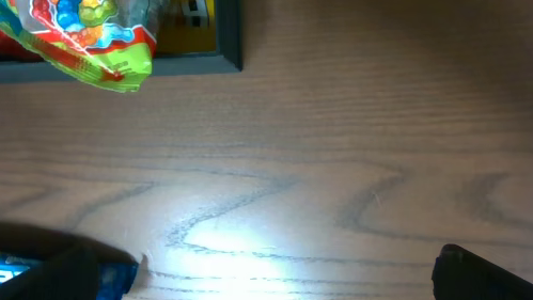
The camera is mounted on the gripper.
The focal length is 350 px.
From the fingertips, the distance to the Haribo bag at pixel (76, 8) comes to 16.1 cm.
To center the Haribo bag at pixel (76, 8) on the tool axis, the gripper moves 9.5 cm to the left and 6.2 cm up.
